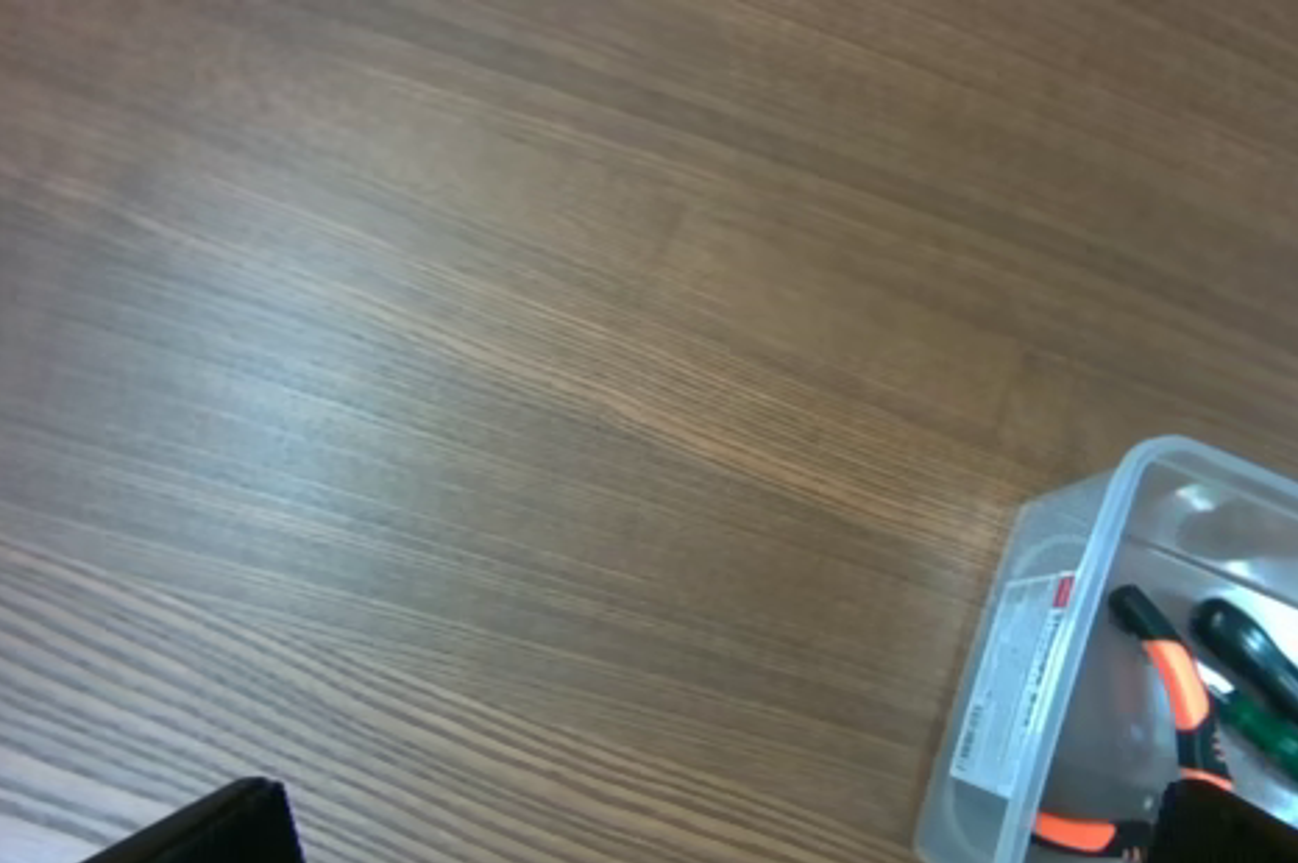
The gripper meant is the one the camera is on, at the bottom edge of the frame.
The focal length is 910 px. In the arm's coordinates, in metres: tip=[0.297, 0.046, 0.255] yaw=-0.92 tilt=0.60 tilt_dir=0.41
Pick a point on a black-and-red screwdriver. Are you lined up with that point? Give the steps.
Black-and-red screwdriver: at (1221, 624)
Spot straight below the gripper: (622, 672)
Gap right in the picture ≈ 0.253 m
Gap up in the picture ≈ 0.020 m
Picture right, in the arm's axes = (cos(yaw), sin(yaw)) = (cos(-0.92), sin(-0.92)) = (0.606, -0.796)
Picture up, in the arm's axes = (-sin(yaw), cos(yaw)) = (0.796, 0.606)
Move = gap right × picture right + gap up × picture up = 0.253 × (0.606, -0.796) + 0.020 × (0.796, 0.606) = (0.169, -0.189) m
New position = tip + move = (0.297, 0.046) + (0.169, -0.189) = (0.466, -0.143) m
Distance to move = √(0.169² + (-0.189)²) = 0.254 m
Lined up (within 0.02 m)? 0.254 ≥ 0.02, so no
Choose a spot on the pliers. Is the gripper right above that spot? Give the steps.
Pliers: at (1109, 839)
Spot straight below the gripper: (622, 672)
Gap right in the picture ≈ 0.201 m
Gap up in the picture ≈ -0.068 m
Picture right, in the arm's axes = (cos(yaw), sin(yaw)) = (cos(-0.92), sin(-0.92)) = (0.606, -0.796)
Picture up, in the arm's axes = (-sin(yaw), cos(yaw)) = (0.796, 0.606)
Move = gap right × picture right + gap up × picture up = 0.201 × (0.606, -0.796) + (-0.068) × (0.796, 0.606) = (0.068, -0.201) m
New position = tip + move = (0.297, 0.046) + (0.068, -0.201) = (0.365, -0.155) m
Distance to move = √(0.068² + (-0.201)²) = 0.212 m
Lined up (within 0.02 m)? 0.212 ≥ 0.02, so no
